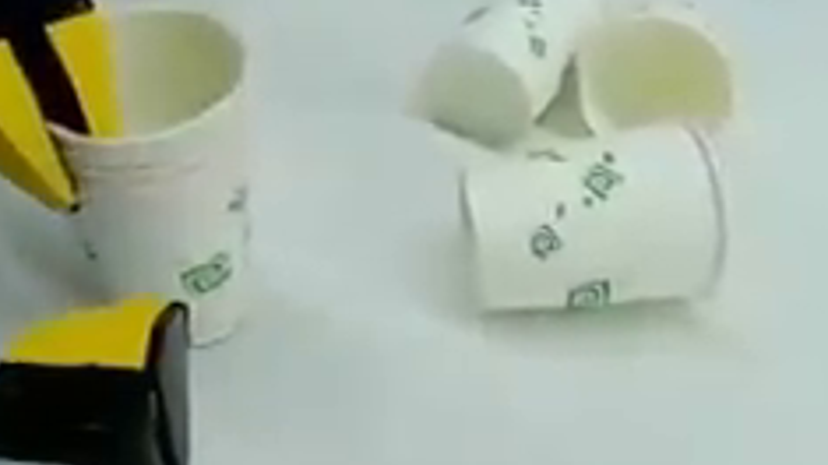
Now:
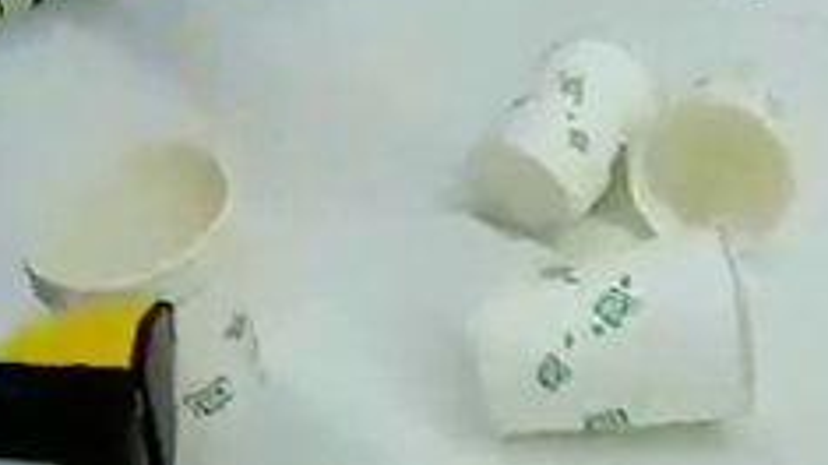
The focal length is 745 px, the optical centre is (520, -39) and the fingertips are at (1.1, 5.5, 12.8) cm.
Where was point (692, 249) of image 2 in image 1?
[664, 134]
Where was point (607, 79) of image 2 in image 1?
out of view
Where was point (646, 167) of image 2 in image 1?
[591, 77]
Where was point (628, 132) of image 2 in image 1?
[578, 44]
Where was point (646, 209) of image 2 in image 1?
[588, 115]
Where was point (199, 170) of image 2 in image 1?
[205, 36]
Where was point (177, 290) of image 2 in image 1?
[186, 157]
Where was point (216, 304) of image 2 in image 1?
[220, 179]
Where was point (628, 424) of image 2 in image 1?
[607, 299]
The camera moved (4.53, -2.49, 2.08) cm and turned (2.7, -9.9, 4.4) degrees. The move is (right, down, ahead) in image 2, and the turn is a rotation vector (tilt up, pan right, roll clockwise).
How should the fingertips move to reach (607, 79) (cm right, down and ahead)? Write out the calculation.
Same point in image 1: out of view, so can't triangulate
Estimated depth: about 34.0 cm
Right of the camera = (x - centre x) * depth / focal length = (607 - 520) * 34.0 / 745 = 4.0 cm
Down from the camera = (y - centre y) * depth / focal length = (79 - (-39)) * 34.0 / 745 = 5.4 cm
Offset = (right, down, depth) - fingertips = (4.0, 5.4, 34.0) - (1.1, 5.5, 12.8) = (2.9, -0.1, 21.2) cm
Between the fingers? no
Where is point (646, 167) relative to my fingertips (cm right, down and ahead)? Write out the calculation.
Same point in image 1: (591, 77)
Lens distortion: small
With the camera's turn undone = (591, 77) rotated by (-2.7, 9.9, -4.4) degrees = (736, 107)
Shift in x = 736 - 646 = 90 px
Pixels from centre = 736 - 520 = 216 px
Depth = (focal length * move right - pixels from centre * move ahead) / shift = (745 * 4.53 - 216 * 2.08) / 90 = (3374.85 - 449.28) / 90 = 2925.57 / 90 = 32.5 cm
Right of the camera: about 5.7 cm
Down from the camera: about 9.3 cm
Offset = (right, down, depth) - fingertips = (5.7, 9.3, 32.5) - (1.1, 5.5, 12.8) = (4.6, 3.8, 19.7) cm
Between the fingers? no
